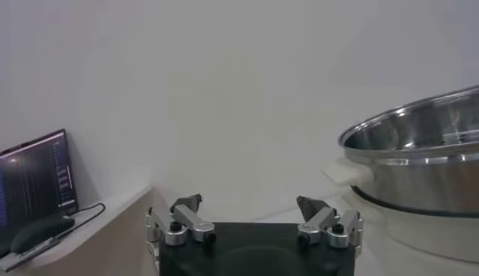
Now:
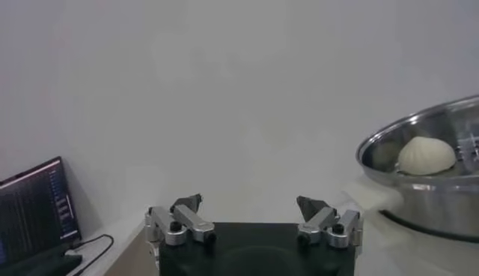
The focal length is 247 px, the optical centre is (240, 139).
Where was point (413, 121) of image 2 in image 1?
[400, 113]
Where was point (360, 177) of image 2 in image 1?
[339, 158]
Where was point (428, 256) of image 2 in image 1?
[394, 233]
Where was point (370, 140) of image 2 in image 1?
[356, 128]
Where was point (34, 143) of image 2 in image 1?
[41, 115]
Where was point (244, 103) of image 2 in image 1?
[242, 89]
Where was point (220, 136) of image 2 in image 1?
[217, 120]
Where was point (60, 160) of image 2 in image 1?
[64, 133]
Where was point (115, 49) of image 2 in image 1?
[123, 29]
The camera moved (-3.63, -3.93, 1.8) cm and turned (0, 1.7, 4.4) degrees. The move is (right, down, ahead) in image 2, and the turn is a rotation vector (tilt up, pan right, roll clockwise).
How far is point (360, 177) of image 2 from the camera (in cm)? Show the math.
Match in image 1: (339, 158)
Lens distortion: small
With the camera's turn undone = (339, 158) rotated by (0, -1.7, -4.4) degrees = (332, 150)
Shift in x = 332 − 360 = -28 px
Pixels from centre = 332 − 240 = 92 px
Depth = (focal length × move right − pixels from centre × move ahead) / shift = (247 × (-3.63) − 92 × 1.8) / (-28) = (-896.61 − 165.6) / (-28) = -1062.21 / (-28) = 37.9 cm
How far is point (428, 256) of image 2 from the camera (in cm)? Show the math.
Match in image 1: (394, 233)
Lens distortion: small
With the camera's turn undone = (394, 233) rotated by (0, -1.7, -4.4) degrees = (391, 220)
Shift in x = 391 − 428 = -37 px
Pixels from centre = 391 − 240 = 151 px
Depth = (focal length × move right − pixels from centre × move ahead) / shift = (247 × (-3.63) − 151 × 1.8) / (-37) = (-896.61 − 271.8) / (-37) = -1168.41 / (-37) = 31.6 cm
